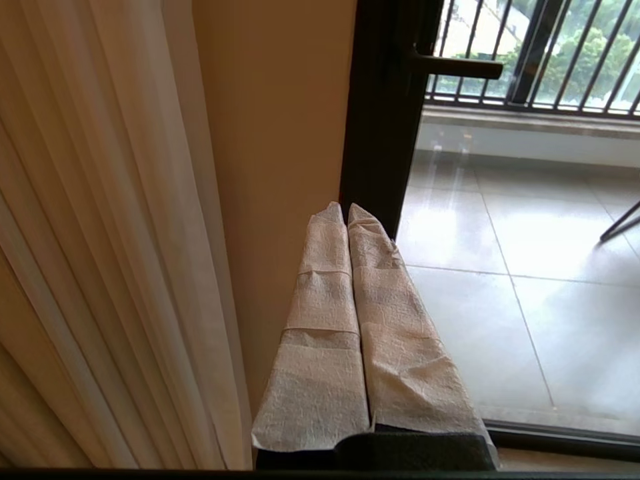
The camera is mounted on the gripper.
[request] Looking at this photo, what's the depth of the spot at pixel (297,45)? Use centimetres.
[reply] It's about 48.3 centimeters away.
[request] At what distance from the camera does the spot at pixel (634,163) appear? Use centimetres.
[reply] That's 208.3 centimeters.
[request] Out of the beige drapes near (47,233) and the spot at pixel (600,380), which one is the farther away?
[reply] It's the spot at pixel (600,380).
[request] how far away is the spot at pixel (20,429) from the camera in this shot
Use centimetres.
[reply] Close to 70.0 centimeters.
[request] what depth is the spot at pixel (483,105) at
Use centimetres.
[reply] The camera is 208.3 centimeters from the spot at pixel (483,105).
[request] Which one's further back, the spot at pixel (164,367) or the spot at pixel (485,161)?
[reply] It's the spot at pixel (485,161).
